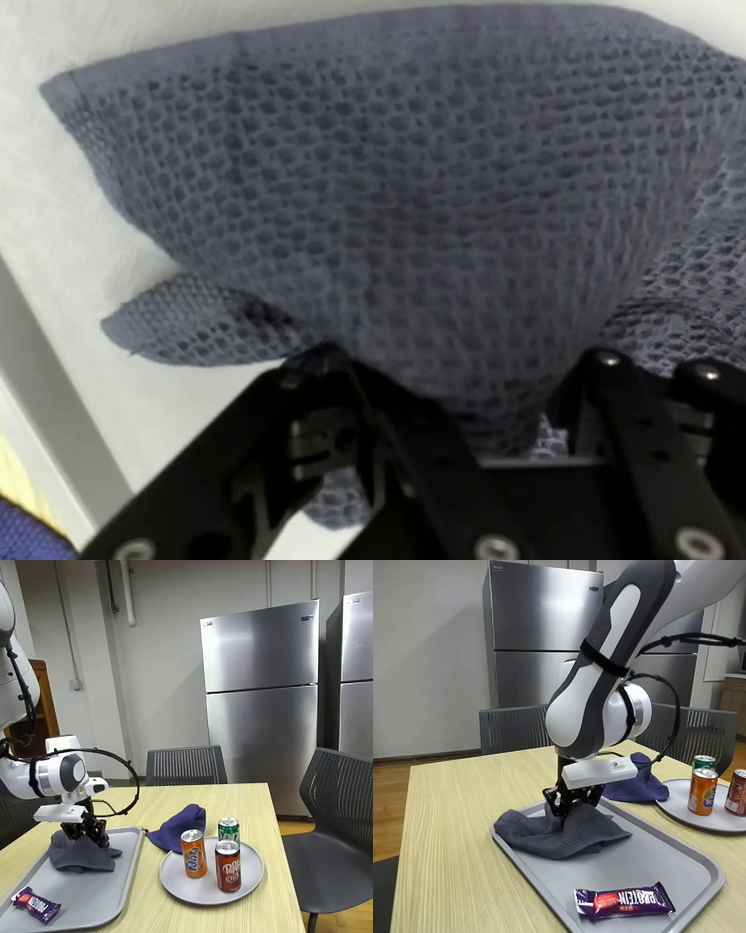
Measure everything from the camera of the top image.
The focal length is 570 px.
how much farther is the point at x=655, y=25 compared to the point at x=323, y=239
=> Looks like 1 inch.
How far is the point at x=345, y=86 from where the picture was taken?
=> Close to 5 inches.
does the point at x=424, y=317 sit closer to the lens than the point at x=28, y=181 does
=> yes
